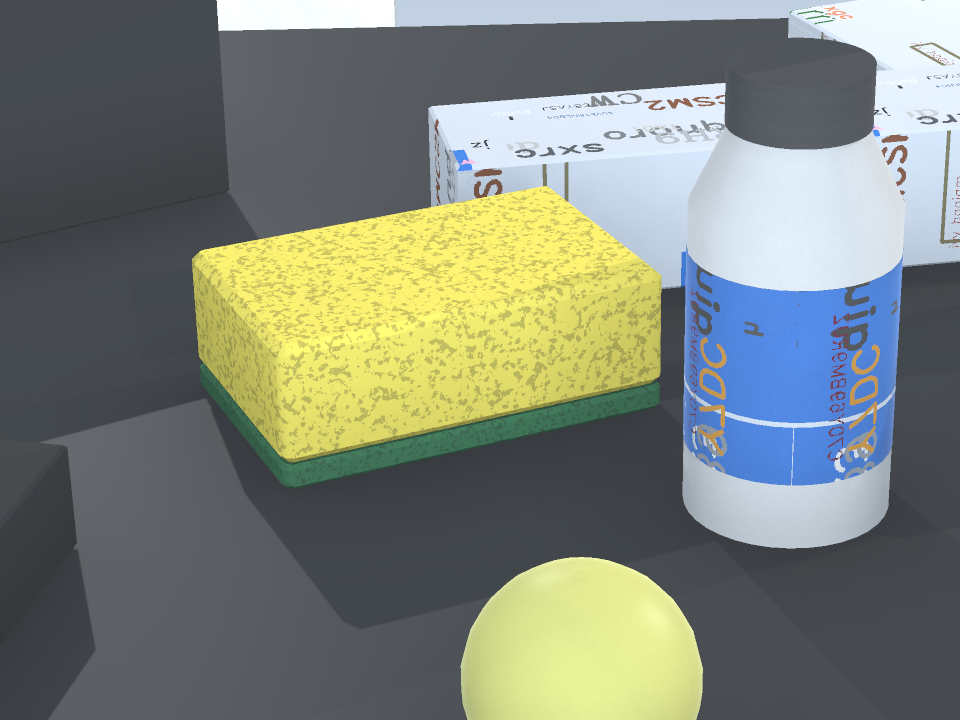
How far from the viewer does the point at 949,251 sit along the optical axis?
66.5 cm

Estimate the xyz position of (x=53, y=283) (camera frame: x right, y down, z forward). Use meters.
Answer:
(-0.111, -0.020, 0.666)

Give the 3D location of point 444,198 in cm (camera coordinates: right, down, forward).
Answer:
(-0.9, -4.1, 65.8)

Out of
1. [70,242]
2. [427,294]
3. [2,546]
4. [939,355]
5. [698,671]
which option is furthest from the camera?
[70,242]

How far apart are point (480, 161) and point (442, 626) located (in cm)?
16.1

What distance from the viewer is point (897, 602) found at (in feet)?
1.692

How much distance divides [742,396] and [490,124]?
15.8 centimetres

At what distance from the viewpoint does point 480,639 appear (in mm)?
445

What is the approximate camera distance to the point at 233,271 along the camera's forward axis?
1.919 feet

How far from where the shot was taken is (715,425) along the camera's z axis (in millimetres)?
532

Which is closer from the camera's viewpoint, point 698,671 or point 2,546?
point 698,671

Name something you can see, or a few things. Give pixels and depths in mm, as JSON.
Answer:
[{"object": "bottle", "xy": [792, 303], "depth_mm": 512}]

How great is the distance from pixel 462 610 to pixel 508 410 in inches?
2.89

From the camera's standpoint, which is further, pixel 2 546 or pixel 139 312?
pixel 139 312

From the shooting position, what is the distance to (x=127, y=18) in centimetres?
68.4

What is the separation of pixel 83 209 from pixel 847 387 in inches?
10.20

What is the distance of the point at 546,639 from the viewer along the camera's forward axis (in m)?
0.435

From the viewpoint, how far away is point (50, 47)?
67.6 centimetres
